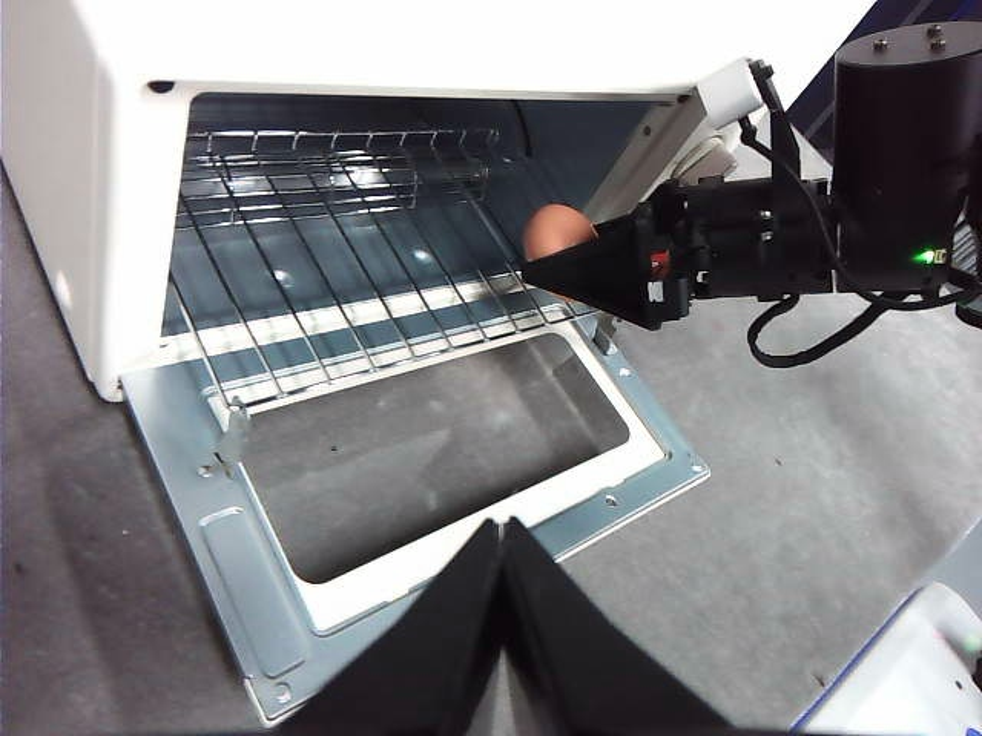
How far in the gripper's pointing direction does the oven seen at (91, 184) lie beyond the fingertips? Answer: about 5.2 inches
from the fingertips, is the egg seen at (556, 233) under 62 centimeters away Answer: yes
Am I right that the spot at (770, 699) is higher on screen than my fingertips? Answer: no
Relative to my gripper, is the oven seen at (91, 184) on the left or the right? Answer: left
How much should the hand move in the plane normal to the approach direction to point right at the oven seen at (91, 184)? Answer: 5.4 inches left, then 1.9 inches up
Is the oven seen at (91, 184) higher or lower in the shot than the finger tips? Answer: higher
